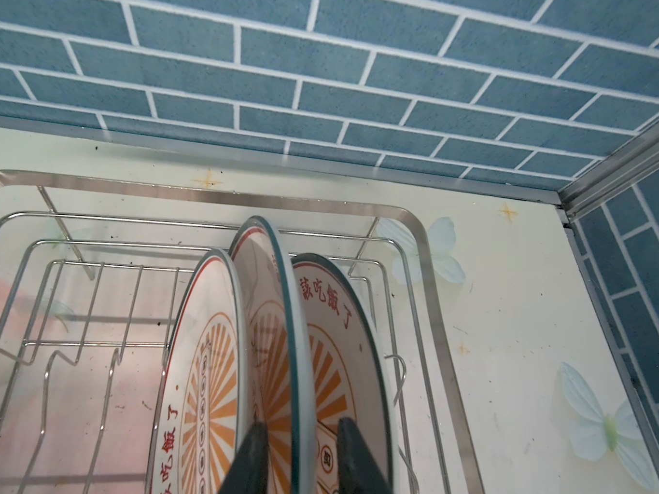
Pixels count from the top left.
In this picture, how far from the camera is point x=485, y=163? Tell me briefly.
Roughly 467 mm.
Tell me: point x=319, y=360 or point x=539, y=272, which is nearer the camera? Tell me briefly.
Point x=319, y=360 is in front.
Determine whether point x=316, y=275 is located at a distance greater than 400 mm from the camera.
no
